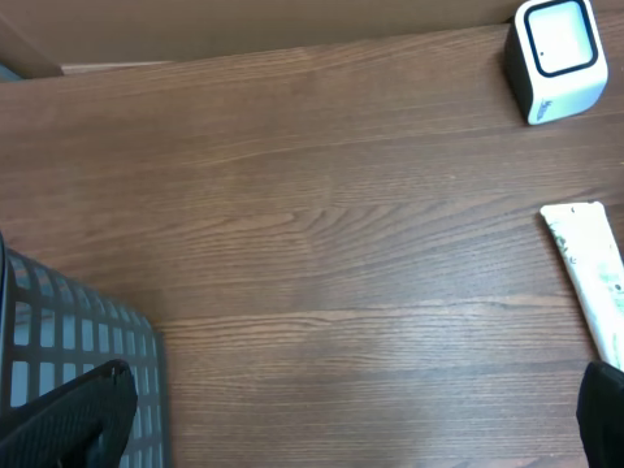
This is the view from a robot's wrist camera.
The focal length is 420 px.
[request] Work out how far the spot at <499, 198> is from the camera's viewpoint. Measure in centimetres.
[reply] 48.9
[request] Checking: how far is the spot at <499, 198> from the spot at <430, 29> in centimetres?
[reply] 26.9
[request] How far is the spot at <523, 68> from where the picture was taken in centimetres?
[reply] 47.5
[request] Estimate how far the spot at <56, 298> lies from the spot at <580, 260> in the physical scene. Measure in centimetres.
[reply] 48.3
[request] Which object has the greater depth, the spot at <430, 29> or the spot at <56, 298>?
[reply] spot at <430, 29>
